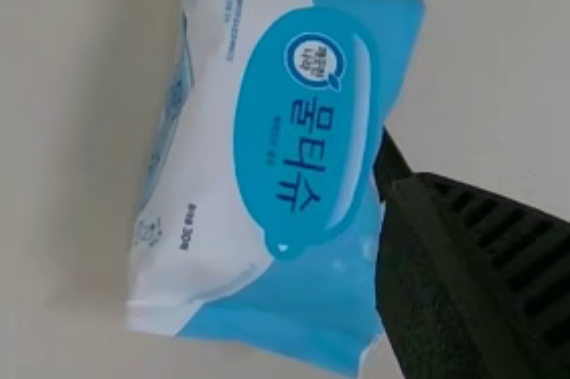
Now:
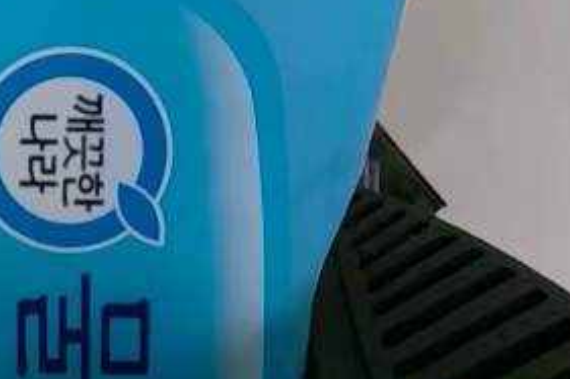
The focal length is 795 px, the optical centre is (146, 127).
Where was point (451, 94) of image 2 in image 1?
[415, 114]
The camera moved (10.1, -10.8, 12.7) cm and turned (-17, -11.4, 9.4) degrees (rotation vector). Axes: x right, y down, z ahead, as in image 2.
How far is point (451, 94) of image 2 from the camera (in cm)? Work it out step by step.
In image 1: (415, 114)
Lens distortion: small
Without the rotation = (415, 114) rotated by (17, 11.4, -9.4) degrees = (603, -211)
Disparity in y = -211 - 94 = -305 px
Pixels from centre = -211 - 127 = -338 px
Depth = (focal length · move down - pixels from centre · move ahead) / disparity = (795 · (-10.8) - (-338) · 12.7) / (-305) = (-8586 - (-4292.6)) / (-305) = -4293.4 / (-305) = 14.1 cm
